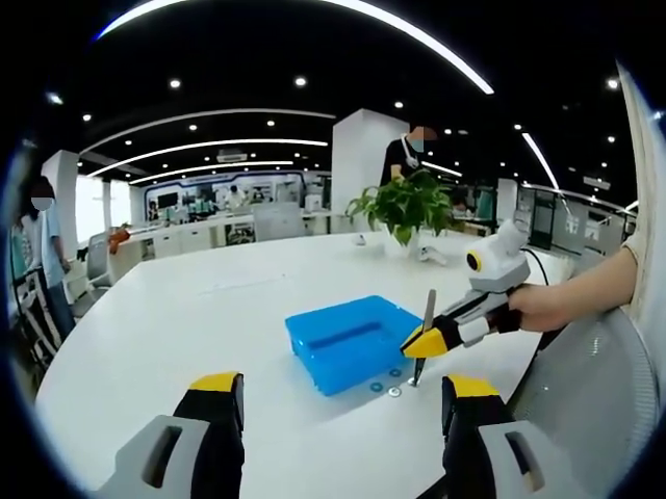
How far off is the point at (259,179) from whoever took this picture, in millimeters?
4697mm
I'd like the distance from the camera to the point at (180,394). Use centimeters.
18.8cm
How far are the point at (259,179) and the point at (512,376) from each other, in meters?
5.561m
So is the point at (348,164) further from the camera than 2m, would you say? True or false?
True
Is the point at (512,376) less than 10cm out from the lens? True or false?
False
